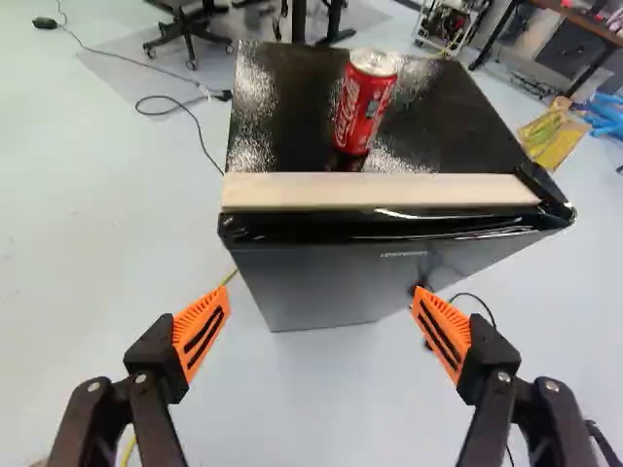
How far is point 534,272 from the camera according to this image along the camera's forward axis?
1259mm

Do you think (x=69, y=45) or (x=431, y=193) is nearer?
(x=431, y=193)

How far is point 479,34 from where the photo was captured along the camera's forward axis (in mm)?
2441

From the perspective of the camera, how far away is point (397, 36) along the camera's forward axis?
7.752 feet

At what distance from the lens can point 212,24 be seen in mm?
2056

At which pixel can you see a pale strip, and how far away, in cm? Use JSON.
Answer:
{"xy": [380, 190], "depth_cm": 31.5}

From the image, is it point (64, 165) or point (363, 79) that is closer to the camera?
point (363, 79)

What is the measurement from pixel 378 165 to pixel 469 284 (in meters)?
1.117

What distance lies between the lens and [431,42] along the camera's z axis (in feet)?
7.318

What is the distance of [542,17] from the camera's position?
2064 mm

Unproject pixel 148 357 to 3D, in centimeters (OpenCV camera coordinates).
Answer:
(-8.3, 5.5, 11.1)

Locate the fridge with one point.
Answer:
[321, 293]

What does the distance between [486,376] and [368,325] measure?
0.951m

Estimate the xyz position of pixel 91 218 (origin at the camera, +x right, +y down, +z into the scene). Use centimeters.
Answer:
(-103.9, -11.2, 104.2)

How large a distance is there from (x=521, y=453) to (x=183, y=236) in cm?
164.7

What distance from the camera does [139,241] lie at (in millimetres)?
1022

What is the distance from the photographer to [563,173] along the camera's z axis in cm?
172.3

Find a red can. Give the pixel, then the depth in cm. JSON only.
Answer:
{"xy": [360, 109], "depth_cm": 27.8}

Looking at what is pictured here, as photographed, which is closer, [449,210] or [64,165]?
[449,210]

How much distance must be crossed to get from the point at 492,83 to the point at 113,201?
322.9 cm
